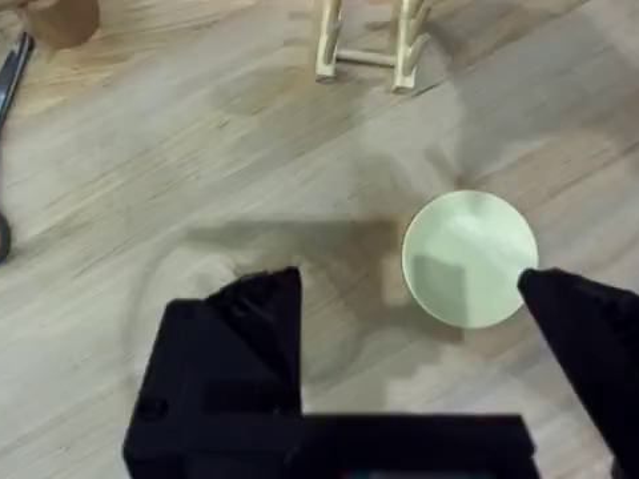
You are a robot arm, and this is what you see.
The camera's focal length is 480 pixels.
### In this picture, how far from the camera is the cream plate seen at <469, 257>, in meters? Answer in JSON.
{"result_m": 0.411}

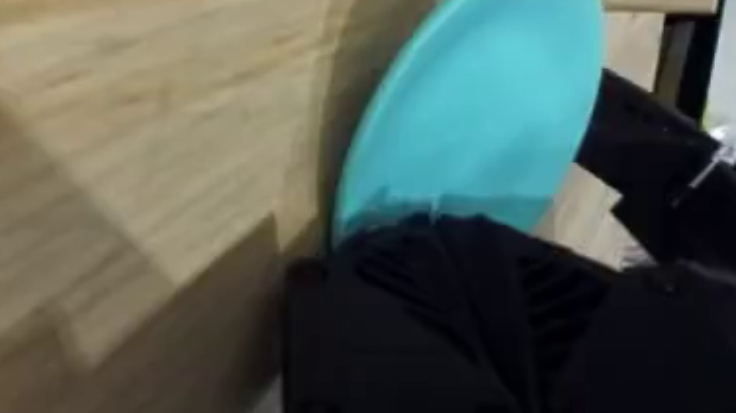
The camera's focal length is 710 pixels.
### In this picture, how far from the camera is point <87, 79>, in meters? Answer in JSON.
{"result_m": 0.100}

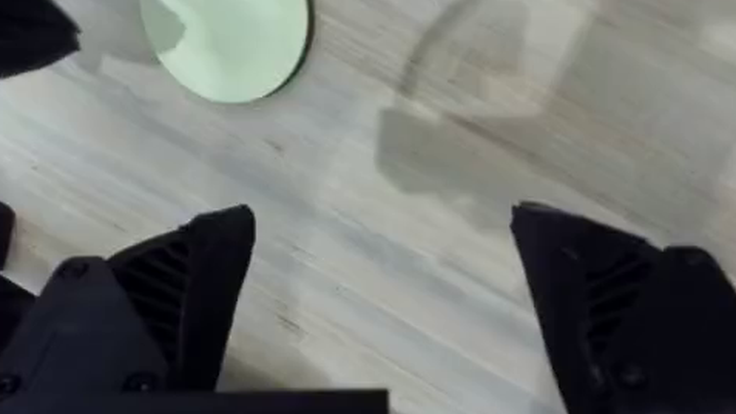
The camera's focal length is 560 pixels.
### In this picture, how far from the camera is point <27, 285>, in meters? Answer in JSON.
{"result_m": 0.496}

